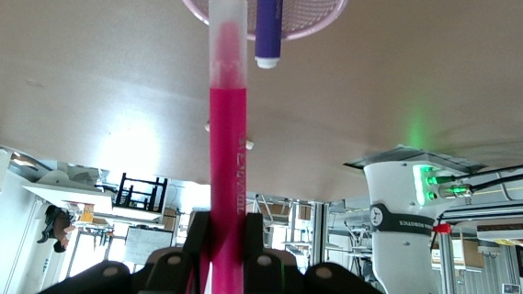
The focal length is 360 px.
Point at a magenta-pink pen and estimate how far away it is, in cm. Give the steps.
Pixel: (228, 11)
Edge pixels: (210, 152), (245, 152)
Span in the image = 245 - 210 = 35 px
Real span ≈ 1.4 cm
Depth = focal length * real span / span in the image = 360 * 1.4 / 35 = 14.4 cm
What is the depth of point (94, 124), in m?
0.743
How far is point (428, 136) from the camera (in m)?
0.591
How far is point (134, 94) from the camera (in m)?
0.566
